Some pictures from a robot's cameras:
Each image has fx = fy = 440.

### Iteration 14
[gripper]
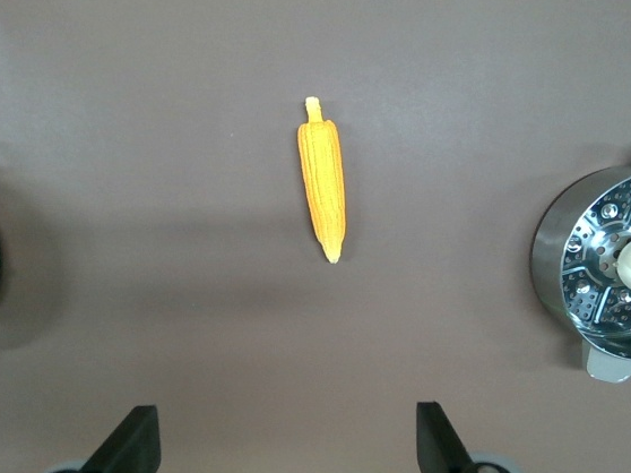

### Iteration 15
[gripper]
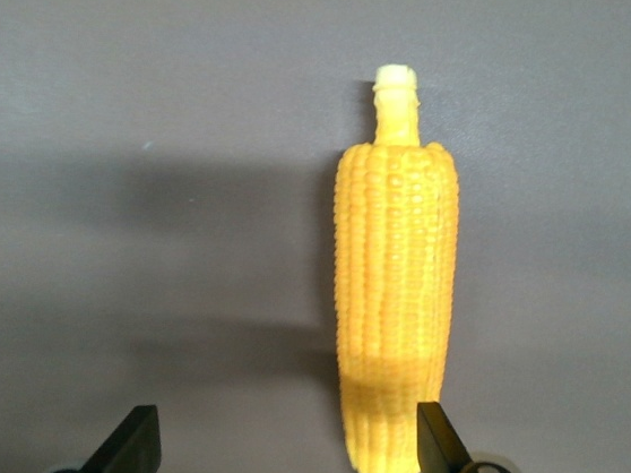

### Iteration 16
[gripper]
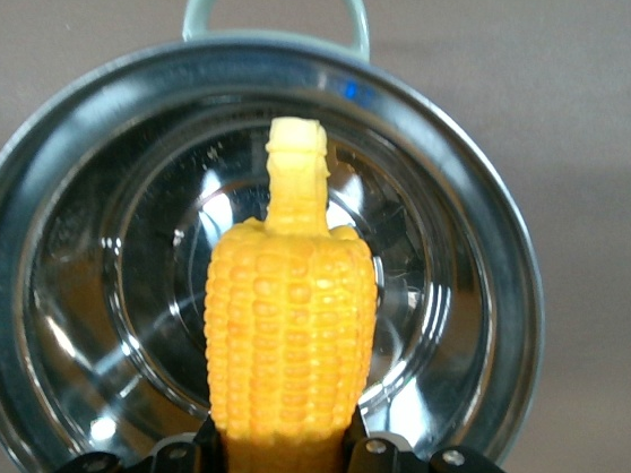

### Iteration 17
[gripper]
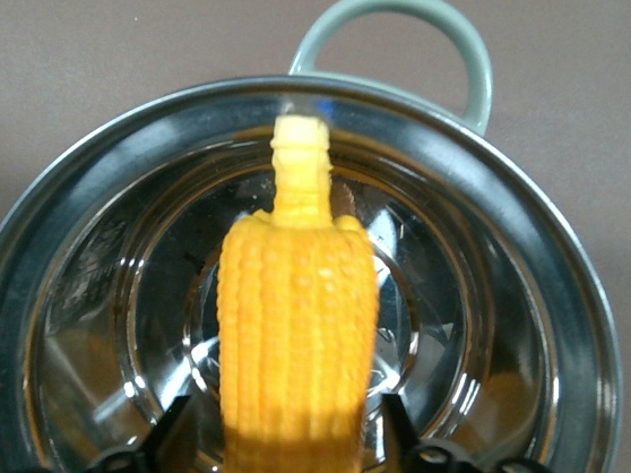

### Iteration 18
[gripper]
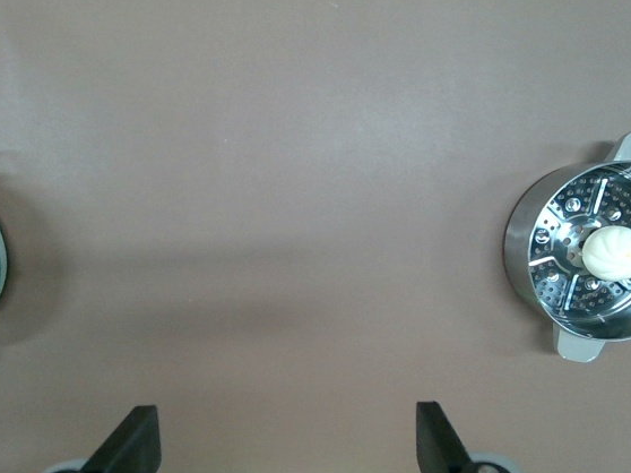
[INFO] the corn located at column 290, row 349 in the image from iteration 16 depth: 10.8 centimeters
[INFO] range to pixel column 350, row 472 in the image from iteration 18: 68.4 centimeters
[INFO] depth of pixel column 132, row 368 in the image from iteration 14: 63.5 centimeters
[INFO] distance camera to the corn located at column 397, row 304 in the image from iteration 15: 16.2 centimeters
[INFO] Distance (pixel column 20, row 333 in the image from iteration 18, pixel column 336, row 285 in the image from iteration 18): 49.1 centimeters
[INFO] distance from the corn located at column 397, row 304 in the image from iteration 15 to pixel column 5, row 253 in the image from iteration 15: 18.5 centimeters
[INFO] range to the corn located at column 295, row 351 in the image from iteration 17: 14.6 centimeters
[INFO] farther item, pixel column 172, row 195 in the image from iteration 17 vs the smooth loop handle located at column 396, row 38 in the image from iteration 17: The smooth loop handle located at column 396, row 38 in the image from iteration 17
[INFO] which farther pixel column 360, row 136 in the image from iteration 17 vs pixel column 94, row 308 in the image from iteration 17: Pixel column 94, row 308 in the image from iteration 17
